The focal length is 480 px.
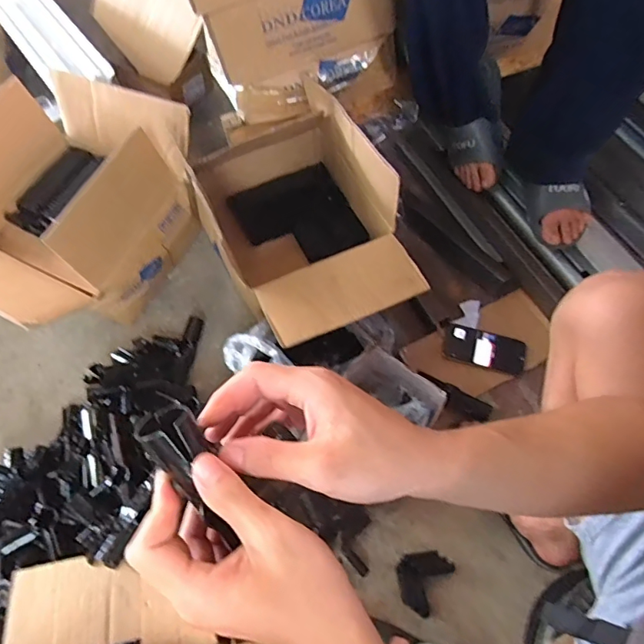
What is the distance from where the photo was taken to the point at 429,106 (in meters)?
0.893

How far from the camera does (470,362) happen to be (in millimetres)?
874

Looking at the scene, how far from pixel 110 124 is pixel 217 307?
1.291 ft

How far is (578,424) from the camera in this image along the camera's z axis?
0.358m

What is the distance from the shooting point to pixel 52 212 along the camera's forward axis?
39.21 inches

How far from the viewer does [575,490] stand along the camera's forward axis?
13.67 inches

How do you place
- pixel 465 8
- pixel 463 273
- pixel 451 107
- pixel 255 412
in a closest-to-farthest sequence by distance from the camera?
pixel 255 412
pixel 465 8
pixel 451 107
pixel 463 273

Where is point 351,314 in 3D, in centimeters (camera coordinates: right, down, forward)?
(4.7, -1.2, 76.7)

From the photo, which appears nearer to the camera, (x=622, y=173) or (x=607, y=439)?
(x=607, y=439)

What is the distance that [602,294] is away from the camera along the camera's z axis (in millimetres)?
453

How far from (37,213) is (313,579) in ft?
3.212

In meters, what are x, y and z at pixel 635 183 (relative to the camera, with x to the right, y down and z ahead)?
(0.633, -0.280, 0.977)

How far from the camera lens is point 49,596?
0.622 meters

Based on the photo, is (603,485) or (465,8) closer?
(603,485)

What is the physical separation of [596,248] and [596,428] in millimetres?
633

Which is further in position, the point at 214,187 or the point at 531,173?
the point at 214,187

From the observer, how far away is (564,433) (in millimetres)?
351

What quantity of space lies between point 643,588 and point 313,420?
41.9 centimetres

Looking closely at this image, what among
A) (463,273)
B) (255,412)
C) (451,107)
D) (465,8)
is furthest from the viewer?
(463,273)

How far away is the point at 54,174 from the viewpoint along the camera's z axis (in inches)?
39.41

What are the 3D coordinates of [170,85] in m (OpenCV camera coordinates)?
(-0.368, -0.572, 1.171)

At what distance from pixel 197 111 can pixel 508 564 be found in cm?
118.9

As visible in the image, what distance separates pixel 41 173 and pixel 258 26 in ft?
1.783
